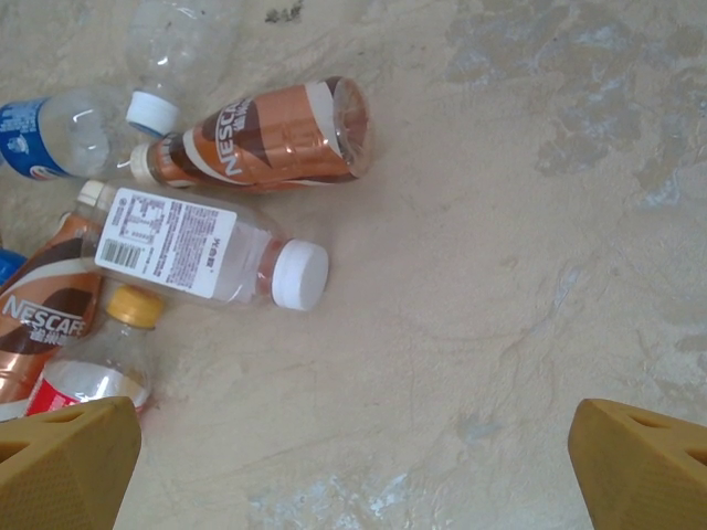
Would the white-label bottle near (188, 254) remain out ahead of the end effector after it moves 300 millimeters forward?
No.

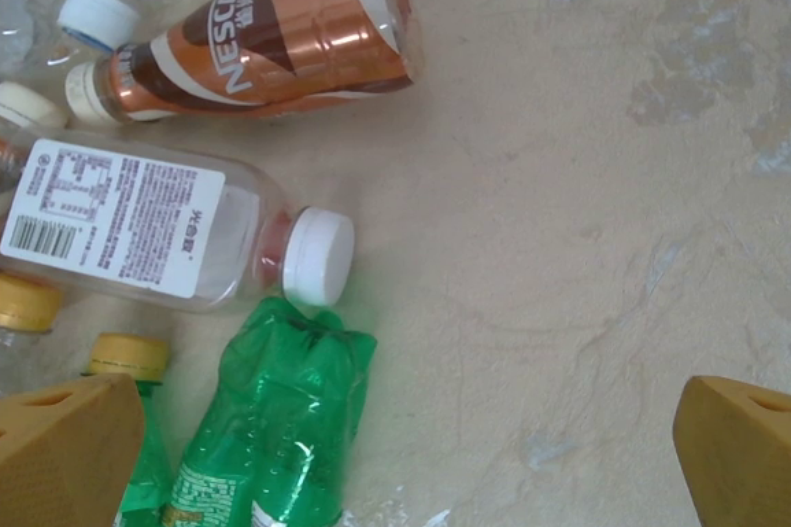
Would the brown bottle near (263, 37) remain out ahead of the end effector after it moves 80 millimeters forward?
Yes.

